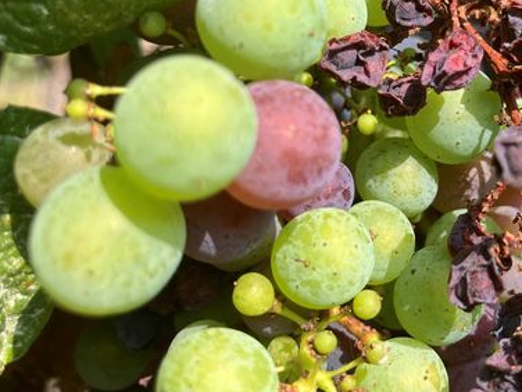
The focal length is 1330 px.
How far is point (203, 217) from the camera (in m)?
0.139
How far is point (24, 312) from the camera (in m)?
0.149
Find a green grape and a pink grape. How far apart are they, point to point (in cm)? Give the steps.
Green grape: at (104, 242), depth ≈ 12.3 cm
Pink grape: at (289, 146), depth ≈ 12.9 cm
Gap in the image plane ≈ 1.9 cm
Depth gap = 12.9 - 12.3 = 0.6 cm
Straight-line distance = √(gap in the image plane² + depth gap²) = √(1.9² + 0.6²) = 2.0 cm
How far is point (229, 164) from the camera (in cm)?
12.2
